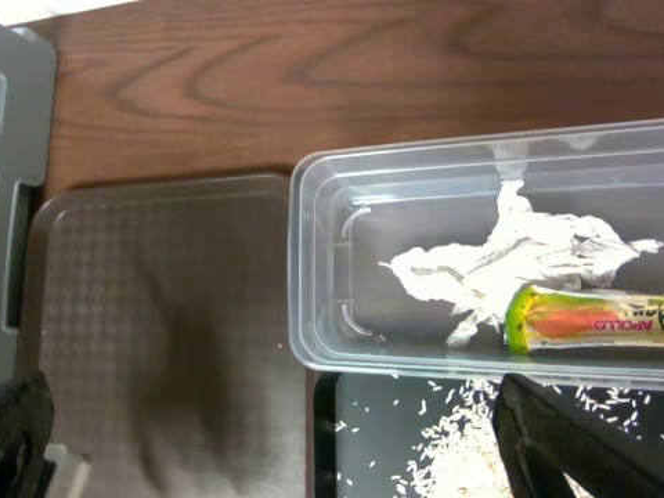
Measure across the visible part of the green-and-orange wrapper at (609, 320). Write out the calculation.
Physical span ≈ 3.4 cm
Edge pixels: (609, 291), (609, 345)
Span in the image = 345 − 291 = 54 px
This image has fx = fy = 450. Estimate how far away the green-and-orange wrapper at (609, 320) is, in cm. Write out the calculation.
Distance from the camera = focal length × physical span ÷ span in the image = 450 × 3.4 ÷ 54 = 28.3 cm
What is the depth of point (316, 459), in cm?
34.3
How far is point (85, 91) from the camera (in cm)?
47.9
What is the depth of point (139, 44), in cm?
46.5
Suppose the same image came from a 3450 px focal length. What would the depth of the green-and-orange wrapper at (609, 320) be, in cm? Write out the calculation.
Distance from the camera = focal length × physical span ÷ span in the image = 3450 × 3.4 ÷ 54 = 217.2 cm
